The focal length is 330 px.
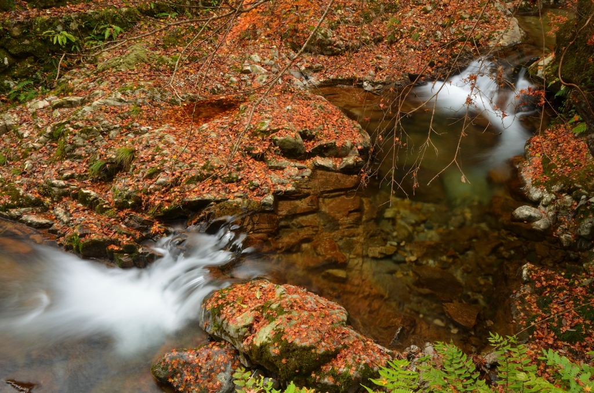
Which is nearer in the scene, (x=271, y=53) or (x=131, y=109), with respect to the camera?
(x=131, y=109)

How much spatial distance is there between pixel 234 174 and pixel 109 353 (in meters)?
4.17

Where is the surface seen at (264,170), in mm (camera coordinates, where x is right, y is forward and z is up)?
(-788, 7988, 635)

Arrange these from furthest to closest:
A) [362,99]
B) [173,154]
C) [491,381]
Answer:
[362,99] > [173,154] > [491,381]

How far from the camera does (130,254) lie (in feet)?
21.2

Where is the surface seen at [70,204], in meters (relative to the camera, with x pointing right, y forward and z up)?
(-4.82, 7.07, -0.17)

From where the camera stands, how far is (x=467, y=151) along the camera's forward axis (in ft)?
30.9

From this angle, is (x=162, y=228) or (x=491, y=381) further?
(x=162, y=228)

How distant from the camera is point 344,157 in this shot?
8.71 m

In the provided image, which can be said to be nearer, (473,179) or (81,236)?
(81,236)

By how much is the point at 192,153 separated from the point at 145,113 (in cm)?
200

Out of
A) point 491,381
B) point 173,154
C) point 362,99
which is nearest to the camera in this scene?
point 491,381

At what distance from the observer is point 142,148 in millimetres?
7762

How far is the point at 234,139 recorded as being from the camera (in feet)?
27.4

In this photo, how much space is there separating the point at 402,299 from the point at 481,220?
3.07 metres

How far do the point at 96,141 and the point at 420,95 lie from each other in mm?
9717

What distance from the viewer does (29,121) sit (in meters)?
8.38

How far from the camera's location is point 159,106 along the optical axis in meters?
8.84

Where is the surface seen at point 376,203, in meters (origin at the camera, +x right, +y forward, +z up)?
(1.91, 8.01, -0.17)

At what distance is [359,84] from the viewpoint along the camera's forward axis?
11281 mm

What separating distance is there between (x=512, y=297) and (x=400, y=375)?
182 inches

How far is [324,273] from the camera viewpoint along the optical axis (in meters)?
6.45

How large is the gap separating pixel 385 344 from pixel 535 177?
5977mm
